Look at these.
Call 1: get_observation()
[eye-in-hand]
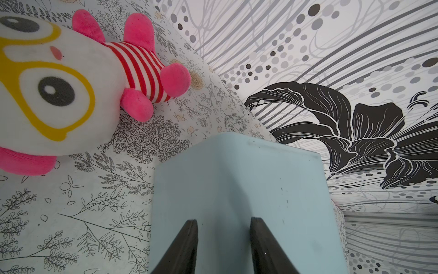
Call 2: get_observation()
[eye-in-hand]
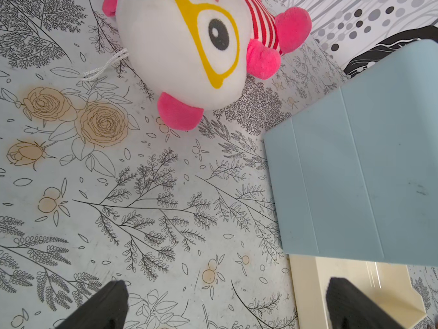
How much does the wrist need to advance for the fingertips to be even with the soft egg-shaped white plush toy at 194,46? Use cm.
about 12.3 cm

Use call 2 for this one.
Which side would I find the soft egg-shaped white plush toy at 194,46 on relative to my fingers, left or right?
left

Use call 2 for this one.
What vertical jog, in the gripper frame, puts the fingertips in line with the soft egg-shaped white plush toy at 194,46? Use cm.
up 8.8 cm

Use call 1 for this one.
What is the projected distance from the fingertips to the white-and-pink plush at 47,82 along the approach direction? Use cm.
about 6.4 cm

